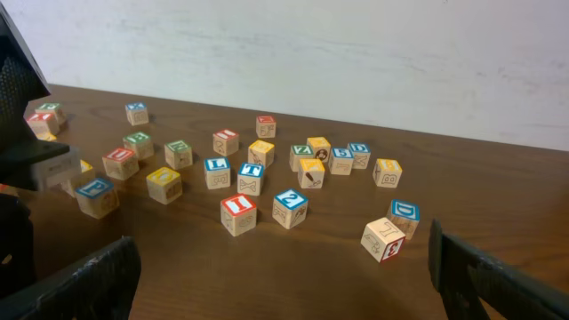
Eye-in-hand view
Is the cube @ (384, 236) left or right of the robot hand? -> Right
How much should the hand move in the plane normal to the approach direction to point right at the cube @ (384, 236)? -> 0.105 m to the right; 0.125 m down
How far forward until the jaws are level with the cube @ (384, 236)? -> About 0.166 m
